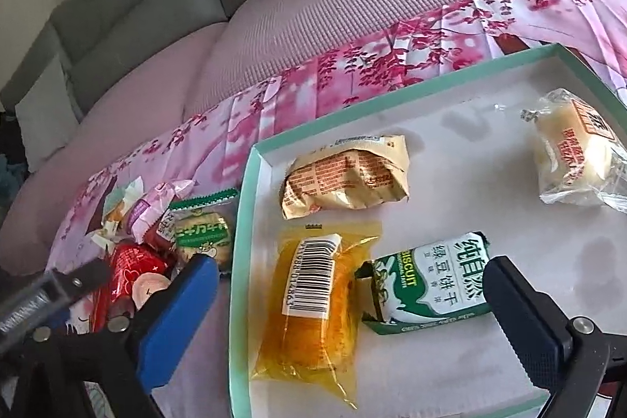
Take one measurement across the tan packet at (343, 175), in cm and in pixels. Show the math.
Physical size ≈ 4.7 cm
Edges: (339, 141), (348, 209)
Size in the image = √((348 - 339)² + (209 - 141)²) = 69 px
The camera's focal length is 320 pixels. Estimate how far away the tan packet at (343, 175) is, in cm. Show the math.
Depth = focal length · physical size / size in the image = 320 · 4.7 / 69 = 21.8 cm
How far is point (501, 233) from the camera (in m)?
0.18
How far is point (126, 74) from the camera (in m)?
0.92
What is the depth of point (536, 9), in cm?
30.4
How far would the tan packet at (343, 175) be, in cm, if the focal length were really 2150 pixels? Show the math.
Depth = focal length · physical size / size in the image = 2150 · 4.7 / 69 = 146.4 cm
